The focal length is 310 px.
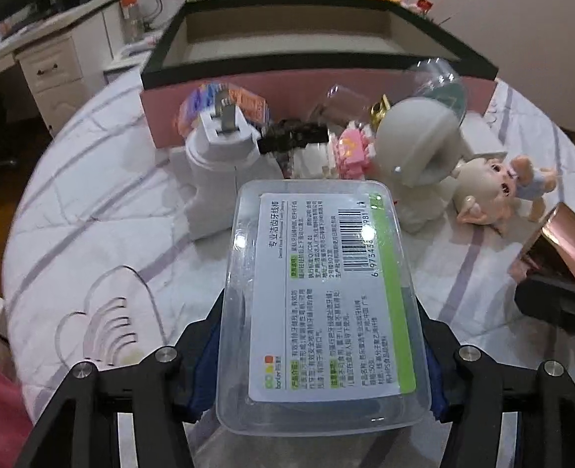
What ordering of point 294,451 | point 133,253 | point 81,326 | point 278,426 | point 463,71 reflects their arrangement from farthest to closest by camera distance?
point 463,71 → point 133,253 → point 81,326 → point 294,451 → point 278,426

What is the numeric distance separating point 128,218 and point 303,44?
28.0 cm

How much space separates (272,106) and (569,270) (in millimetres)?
195

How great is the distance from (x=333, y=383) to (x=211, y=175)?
0.321 ft

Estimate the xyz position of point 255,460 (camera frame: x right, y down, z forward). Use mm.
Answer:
(-14, 86, 92)

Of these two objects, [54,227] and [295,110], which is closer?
[54,227]

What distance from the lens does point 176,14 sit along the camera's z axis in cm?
24.6

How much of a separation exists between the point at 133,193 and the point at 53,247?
6.2 cm

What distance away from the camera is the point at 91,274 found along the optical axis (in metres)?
0.136

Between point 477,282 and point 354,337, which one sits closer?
point 354,337

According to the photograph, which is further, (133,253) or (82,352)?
(133,253)

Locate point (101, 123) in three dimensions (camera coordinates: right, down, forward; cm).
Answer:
(-16.4, -9.1, 21.7)

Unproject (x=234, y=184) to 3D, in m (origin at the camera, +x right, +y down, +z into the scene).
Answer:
(-0.024, -0.022, 0.133)

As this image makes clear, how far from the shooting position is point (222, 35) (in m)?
0.325

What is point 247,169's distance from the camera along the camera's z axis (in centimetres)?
13.1

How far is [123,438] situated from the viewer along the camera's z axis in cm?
9.3

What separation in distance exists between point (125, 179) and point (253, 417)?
16.6 centimetres

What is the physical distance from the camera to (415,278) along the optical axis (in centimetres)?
14.0

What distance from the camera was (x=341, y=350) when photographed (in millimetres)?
75

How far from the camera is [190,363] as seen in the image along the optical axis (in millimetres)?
75

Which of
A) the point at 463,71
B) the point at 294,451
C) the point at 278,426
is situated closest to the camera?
the point at 278,426

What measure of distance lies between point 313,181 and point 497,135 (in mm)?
222

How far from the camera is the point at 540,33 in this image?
39.44 inches
